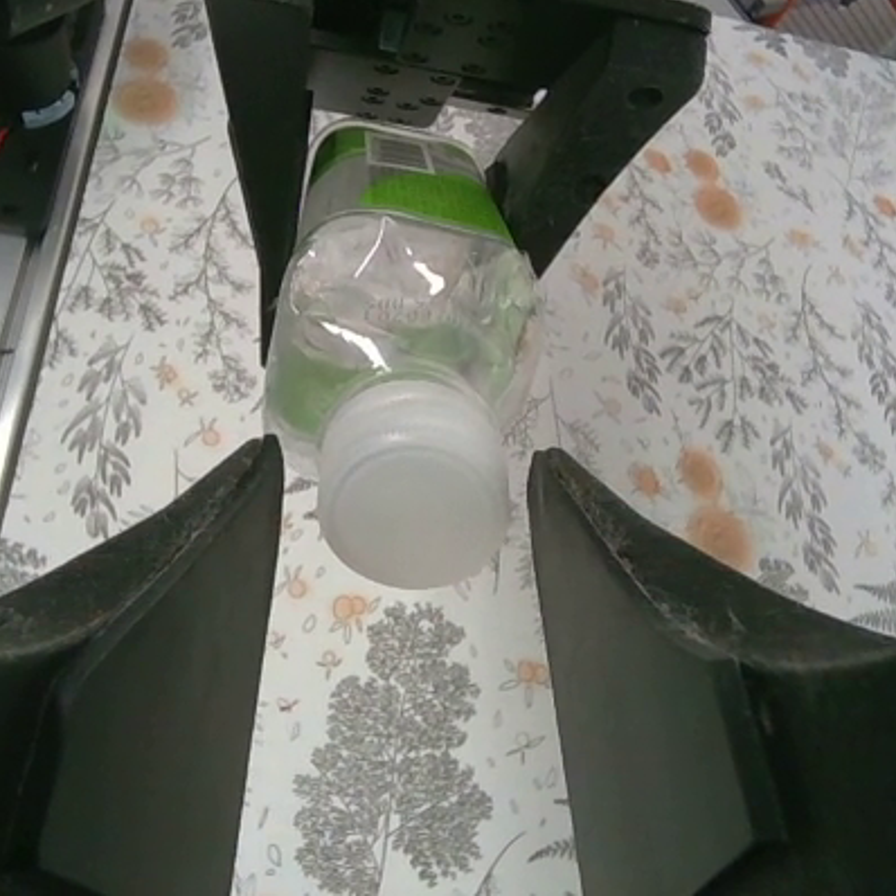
(1) the cap broader than 1 cm
Solution: yes
(2) Tell which is farther away: the cap or the bottle.
Solution: Given the cap and the bottle, the farther one from the lens is the bottle.
